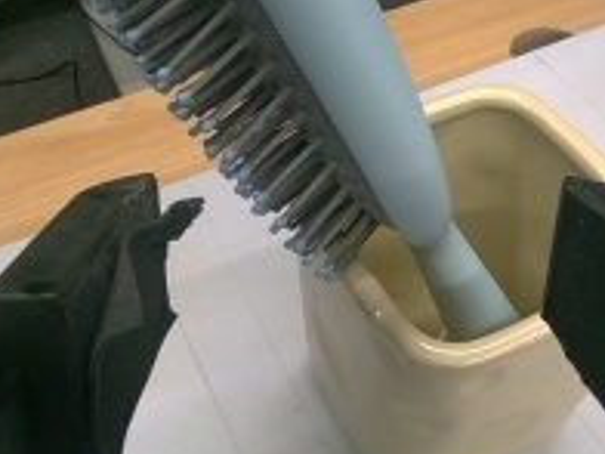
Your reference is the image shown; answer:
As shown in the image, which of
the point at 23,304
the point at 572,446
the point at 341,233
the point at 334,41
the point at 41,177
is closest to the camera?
the point at 23,304

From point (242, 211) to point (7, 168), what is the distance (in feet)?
0.472

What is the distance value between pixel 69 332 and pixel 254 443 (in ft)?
0.609

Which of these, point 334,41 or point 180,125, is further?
point 180,125

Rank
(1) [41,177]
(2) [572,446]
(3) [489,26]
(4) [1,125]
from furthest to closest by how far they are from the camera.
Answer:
(4) [1,125] → (3) [489,26] → (1) [41,177] → (2) [572,446]

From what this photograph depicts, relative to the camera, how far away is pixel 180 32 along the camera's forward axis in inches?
4.69

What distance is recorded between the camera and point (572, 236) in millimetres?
103

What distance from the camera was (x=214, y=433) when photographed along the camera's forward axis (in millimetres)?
252

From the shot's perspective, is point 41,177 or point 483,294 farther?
point 41,177

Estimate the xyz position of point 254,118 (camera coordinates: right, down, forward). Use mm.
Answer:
(-9, -20, 128)

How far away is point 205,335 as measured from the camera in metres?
0.279

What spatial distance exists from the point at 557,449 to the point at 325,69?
18.8 cm

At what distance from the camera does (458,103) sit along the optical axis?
0.201 meters

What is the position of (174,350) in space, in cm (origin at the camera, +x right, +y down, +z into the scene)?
(-5.3, 5.1, 27.5)

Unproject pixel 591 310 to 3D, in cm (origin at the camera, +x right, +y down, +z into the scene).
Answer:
(4.3, 1.3, 9.8)

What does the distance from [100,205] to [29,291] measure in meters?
0.026

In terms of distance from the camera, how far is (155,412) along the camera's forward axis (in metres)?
0.258

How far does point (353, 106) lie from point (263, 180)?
0.082 feet

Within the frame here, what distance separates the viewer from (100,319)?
3.42 inches

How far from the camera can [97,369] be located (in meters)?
0.083

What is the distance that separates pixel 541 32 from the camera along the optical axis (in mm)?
427

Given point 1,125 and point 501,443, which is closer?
point 501,443

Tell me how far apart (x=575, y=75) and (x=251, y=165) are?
0.973ft
